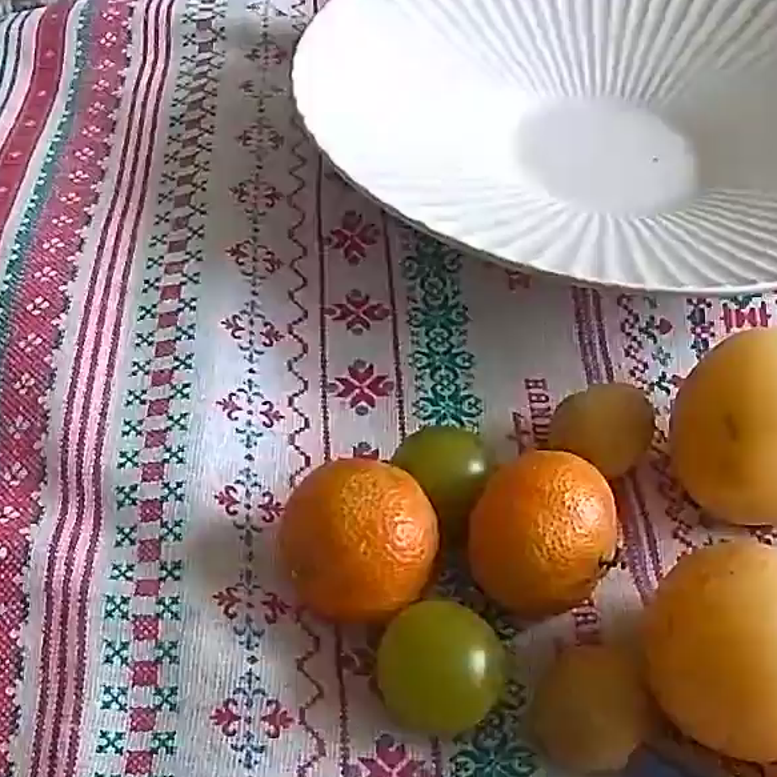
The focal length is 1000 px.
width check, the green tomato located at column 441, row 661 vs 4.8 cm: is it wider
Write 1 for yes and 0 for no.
0

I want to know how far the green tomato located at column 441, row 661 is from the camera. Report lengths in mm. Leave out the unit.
209

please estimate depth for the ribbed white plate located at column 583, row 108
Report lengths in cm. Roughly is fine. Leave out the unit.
33

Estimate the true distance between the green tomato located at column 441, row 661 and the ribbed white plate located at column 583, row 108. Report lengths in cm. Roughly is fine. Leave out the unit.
23

